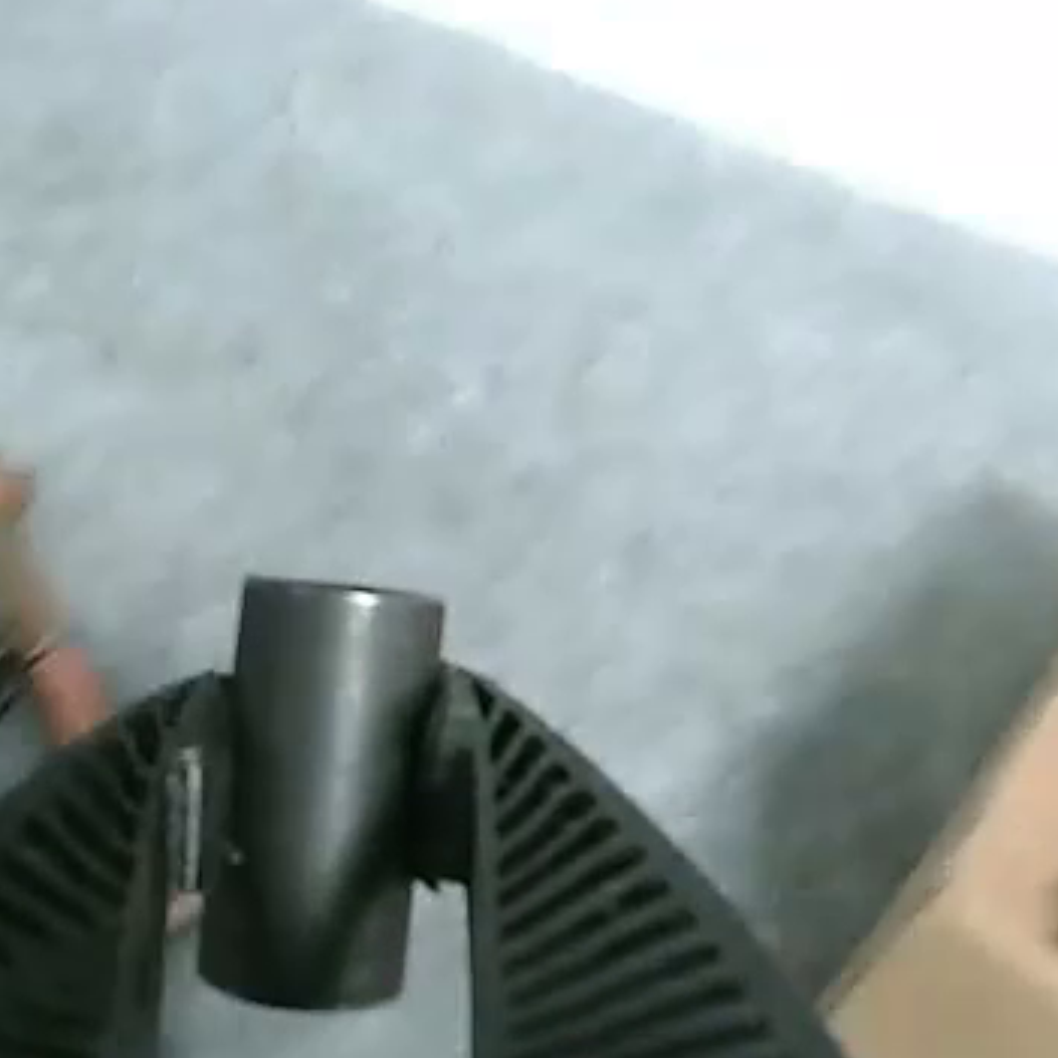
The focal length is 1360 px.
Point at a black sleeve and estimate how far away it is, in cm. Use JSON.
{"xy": [308, 803], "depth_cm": 12.1}
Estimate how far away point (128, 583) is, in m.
0.257
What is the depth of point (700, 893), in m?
0.095
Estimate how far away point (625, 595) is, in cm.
27.7
